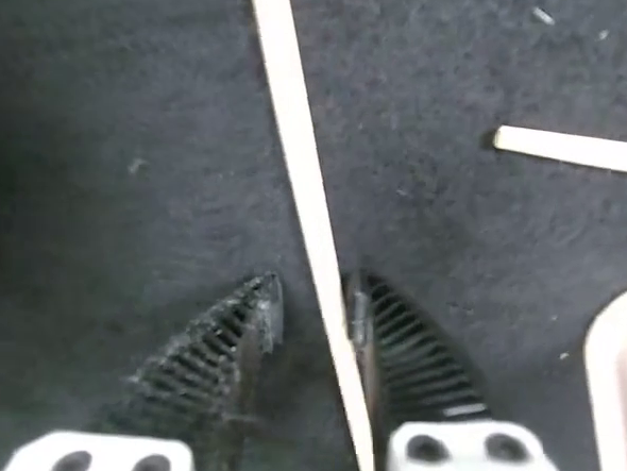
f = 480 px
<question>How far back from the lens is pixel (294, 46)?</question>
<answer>It's about 4 in away.</answer>
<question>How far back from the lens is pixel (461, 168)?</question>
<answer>It's about 4 in away.</answer>
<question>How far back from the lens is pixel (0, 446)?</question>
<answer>It's about 5 in away.</answer>
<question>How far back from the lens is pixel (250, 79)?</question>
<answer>It's about 4 in away.</answer>
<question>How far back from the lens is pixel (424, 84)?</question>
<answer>It's about 4 in away.</answer>
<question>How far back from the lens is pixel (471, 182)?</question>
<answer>It's about 4 in away.</answer>
